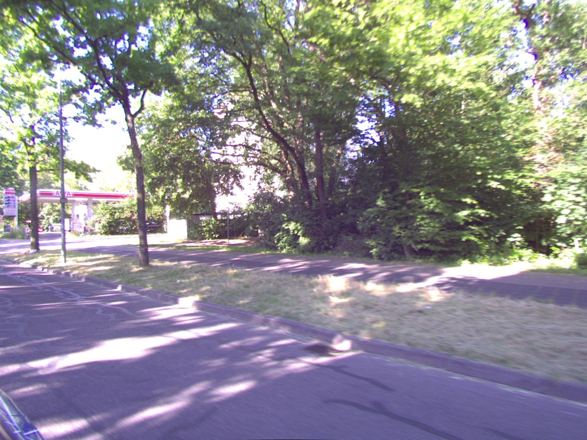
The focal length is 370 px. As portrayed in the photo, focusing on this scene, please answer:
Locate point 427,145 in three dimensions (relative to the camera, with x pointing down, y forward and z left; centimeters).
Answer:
(-222, 1128, -414)

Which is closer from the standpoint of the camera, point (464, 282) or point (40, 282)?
point (464, 282)

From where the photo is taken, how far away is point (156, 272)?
10612 millimetres

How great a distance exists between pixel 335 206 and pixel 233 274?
28.3ft

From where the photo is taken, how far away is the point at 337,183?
20.5m

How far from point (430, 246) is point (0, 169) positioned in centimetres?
4367

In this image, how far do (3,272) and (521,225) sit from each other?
17.6 meters

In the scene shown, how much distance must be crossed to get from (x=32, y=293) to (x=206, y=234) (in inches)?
715

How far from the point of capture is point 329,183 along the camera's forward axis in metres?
19.0

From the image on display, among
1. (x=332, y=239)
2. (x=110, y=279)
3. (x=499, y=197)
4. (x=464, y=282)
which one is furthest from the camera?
(x=332, y=239)

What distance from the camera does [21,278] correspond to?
1105 centimetres

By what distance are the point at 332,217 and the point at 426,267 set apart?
240 inches

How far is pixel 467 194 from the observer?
35.3 feet

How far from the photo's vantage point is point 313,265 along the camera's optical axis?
1106 centimetres

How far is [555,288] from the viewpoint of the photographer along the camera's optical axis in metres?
6.93

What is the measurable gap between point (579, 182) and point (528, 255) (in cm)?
316

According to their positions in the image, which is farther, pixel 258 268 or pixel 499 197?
pixel 499 197

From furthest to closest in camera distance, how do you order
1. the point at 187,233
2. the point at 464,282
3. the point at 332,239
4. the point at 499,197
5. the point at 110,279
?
1. the point at 187,233
2. the point at 332,239
3. the point at 499,197
4. the point at 110,279
5. the point at 464,282

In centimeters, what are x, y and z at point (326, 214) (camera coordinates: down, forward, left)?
(-26, 1712, -156)

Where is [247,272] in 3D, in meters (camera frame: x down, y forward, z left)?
(1.39, 9.92, 1.25)

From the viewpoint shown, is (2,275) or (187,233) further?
(187,233)

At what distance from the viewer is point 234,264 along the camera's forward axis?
1205cm

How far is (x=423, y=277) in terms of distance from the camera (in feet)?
28.1
